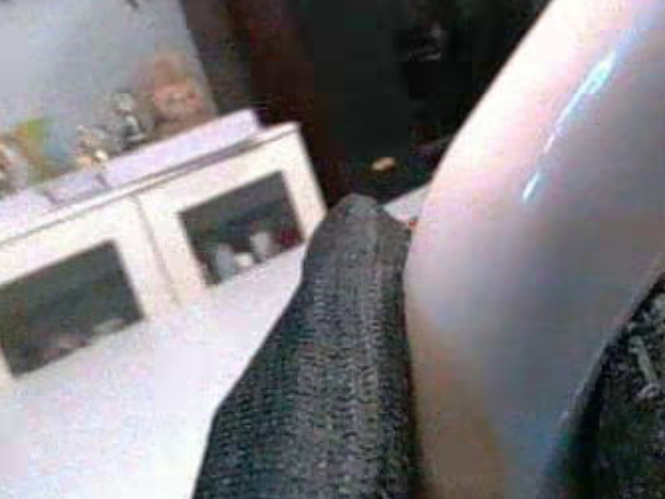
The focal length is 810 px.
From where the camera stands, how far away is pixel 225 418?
66 millimetres

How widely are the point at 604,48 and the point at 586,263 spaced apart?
0.018 meters

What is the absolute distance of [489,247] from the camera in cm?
6.8

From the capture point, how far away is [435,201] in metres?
0.074

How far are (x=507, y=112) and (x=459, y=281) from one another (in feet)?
0.050

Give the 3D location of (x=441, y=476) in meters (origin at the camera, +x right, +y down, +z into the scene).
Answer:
(0.010, 0.021, 0.076)

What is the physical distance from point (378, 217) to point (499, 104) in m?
0.023

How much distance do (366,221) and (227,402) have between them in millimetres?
27

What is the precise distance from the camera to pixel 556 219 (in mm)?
65

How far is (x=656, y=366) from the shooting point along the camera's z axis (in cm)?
6.4

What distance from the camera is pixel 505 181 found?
0.220 feet

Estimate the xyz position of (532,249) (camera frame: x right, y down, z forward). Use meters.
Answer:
(0.017, 0.000, 0.066)

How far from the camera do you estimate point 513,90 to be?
0.069 m

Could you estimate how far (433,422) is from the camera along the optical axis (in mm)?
74

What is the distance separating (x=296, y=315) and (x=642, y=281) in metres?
0.030

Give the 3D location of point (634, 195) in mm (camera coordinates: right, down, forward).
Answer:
(25, -4, 64)

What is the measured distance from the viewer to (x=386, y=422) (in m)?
0.062
